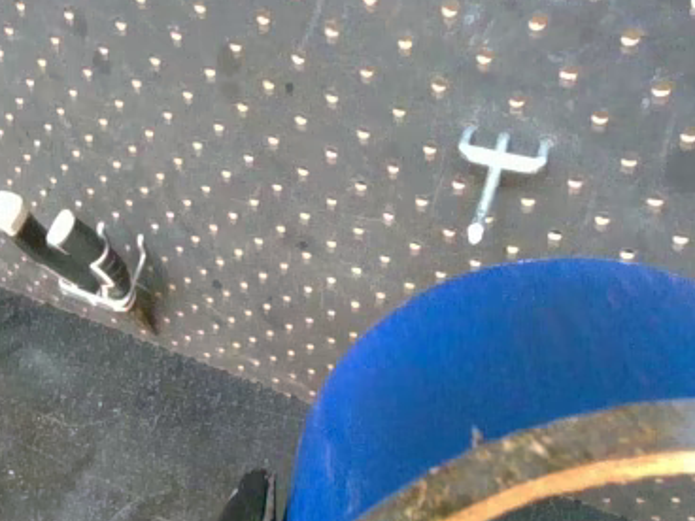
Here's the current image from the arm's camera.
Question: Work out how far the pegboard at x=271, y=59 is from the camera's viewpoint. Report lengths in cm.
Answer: 23

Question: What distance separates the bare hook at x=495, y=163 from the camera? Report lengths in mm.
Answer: 219

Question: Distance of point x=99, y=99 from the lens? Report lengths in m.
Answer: 0.27

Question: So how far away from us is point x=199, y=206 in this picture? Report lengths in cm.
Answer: 30

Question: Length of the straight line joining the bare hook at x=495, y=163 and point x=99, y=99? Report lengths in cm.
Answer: 18

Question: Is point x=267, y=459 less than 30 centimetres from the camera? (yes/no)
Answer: No.

